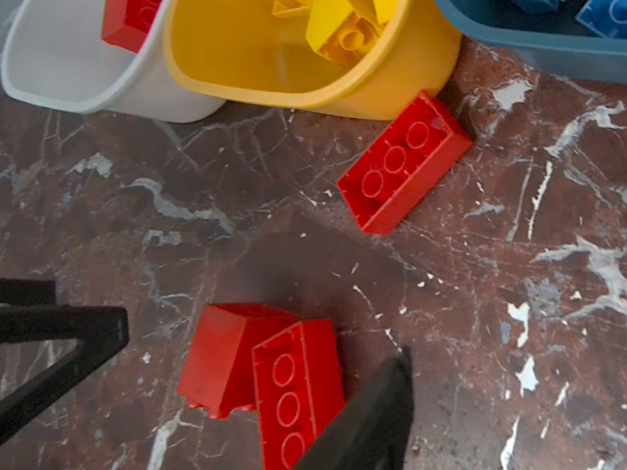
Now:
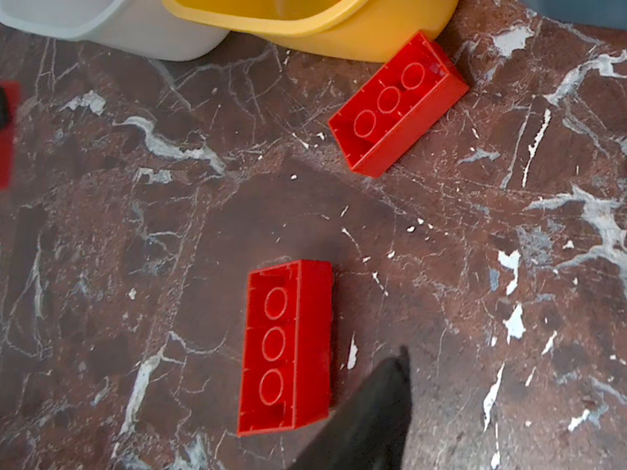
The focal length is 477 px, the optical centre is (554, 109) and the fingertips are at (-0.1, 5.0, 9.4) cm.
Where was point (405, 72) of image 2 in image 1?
[410, 132]
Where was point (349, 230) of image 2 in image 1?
[360, 287]
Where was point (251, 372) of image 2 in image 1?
[269, 439]
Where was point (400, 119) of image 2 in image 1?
[407, 179]
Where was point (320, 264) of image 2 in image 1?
[324, 323]
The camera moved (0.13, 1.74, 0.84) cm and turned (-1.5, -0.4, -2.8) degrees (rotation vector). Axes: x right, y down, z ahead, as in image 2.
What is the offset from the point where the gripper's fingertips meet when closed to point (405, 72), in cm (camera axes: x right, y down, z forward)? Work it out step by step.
Same point in image 1: (410, 132)
Lens distortion: small, but non-square pixels can throw off triangulation
Depth ≈ 23.0 cm
Right of the camera = (x - centre x) * depth / focal length = (405 - 554) * 23.0 / 477 = -7.2 cm
Down from the camera = (y - centre y) * depth / focal length = (72 - 109) * 23.0 / 477 = -1.8 cm
From the fingertips = (right, down, depth) - fingertips = (-7.2, -1.8, 23.0) - (-0.1, 5.0, 9.4) = (-7.1, -6.8, 13.6) cm
Between the fingers? no
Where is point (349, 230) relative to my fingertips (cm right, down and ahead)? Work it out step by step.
Same point in image 1: (360, 287)
Lens distortion: small, but non-square pixels can throw off triangulation
Depth ≈ 24.2 cm
Right of the camera ≈ -10.4 cm
Down from the camera ≈ 5.8 cm
From the fingertips = (right, down, depth) - fingertips = (-10.4, 5.8, 24.2) - (-0.1, 5.0, 9.4) = (-10.3, 0.8, 14.8) cm
Between the fingers? no
